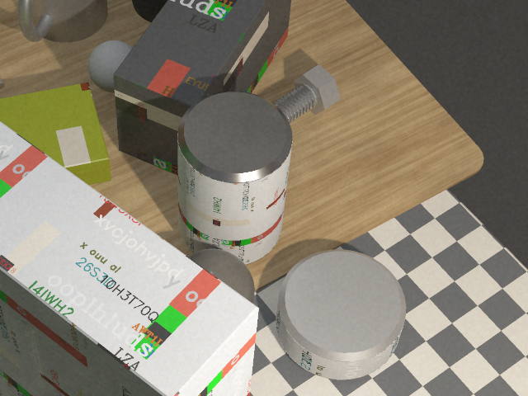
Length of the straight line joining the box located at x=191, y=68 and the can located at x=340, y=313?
From the box located at x=191, y=68 to the can located at x=340, y=313 it is 19.7 centimetres.

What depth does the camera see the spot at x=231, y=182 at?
The range from the camera to the spot at x=231, y=182 is 74.5 centimetres.

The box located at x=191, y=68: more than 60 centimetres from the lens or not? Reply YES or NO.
YES

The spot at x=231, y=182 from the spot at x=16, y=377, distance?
The 3D distance between the spot at x=231, y=182 and the spot at x=16, y=377 comes to 21.7 centimetres.

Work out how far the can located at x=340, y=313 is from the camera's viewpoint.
Measured from the camera, the can located at x=340, y=313 is 78.0 centimetres away.

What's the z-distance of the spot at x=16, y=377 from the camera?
The estimated depth of the spot at x=16, y=377 from the camera is 57.7 centimetres.

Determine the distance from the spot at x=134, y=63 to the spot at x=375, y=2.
The estimated distance from the spot at x=375, y=2 to the spot at x=134, y=63 is 142.0 centimetres.

